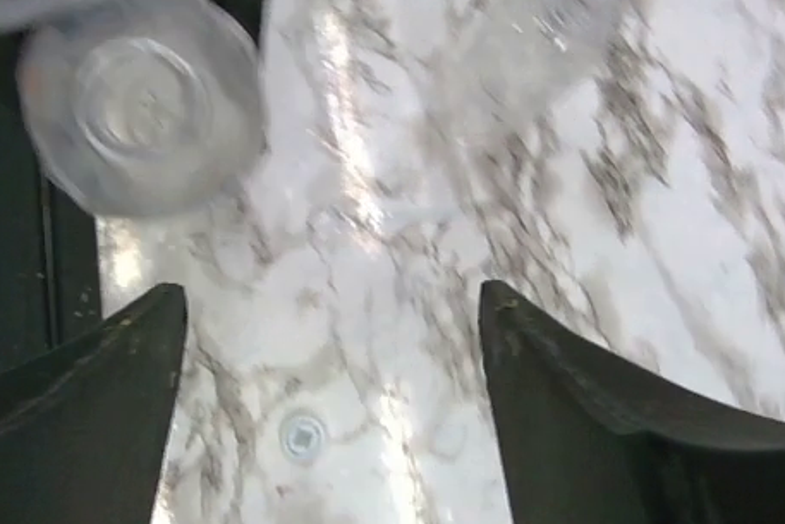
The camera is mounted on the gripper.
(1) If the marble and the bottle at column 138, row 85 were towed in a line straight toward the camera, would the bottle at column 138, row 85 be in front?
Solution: yes
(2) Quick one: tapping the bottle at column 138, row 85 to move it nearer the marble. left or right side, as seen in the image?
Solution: left
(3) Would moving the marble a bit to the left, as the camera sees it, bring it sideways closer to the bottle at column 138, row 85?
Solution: yes
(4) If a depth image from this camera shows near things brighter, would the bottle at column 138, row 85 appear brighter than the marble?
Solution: yes
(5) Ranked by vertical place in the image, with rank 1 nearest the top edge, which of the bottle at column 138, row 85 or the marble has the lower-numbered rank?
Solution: the bottle
